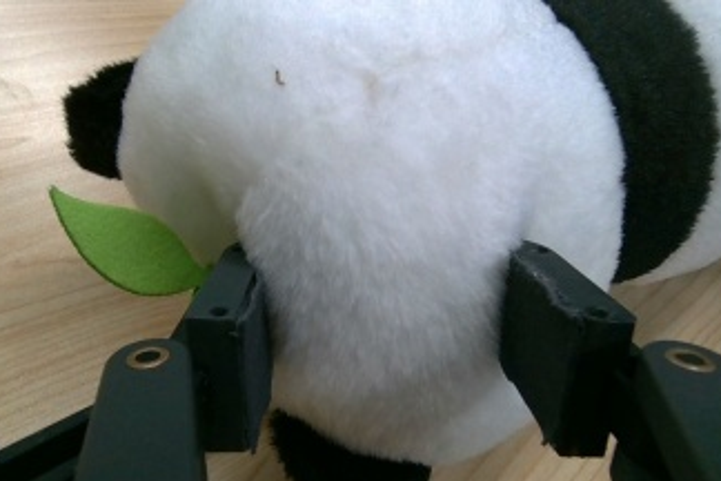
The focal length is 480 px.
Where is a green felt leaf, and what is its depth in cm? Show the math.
Pixel: (125, 243)
Endpoints: (104, 277), (137, 211)
Apparent size = sqrt((137 - 104)^2 + (277 - 211)^2) = 74 px
True size ≈ 1.7 cm
Distance from the camera = focal length * true size / apparent size = 480 * 1.7 / 74 = 11.0 cm
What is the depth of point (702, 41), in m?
0.11
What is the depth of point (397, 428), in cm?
9.3
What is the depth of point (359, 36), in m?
0.08
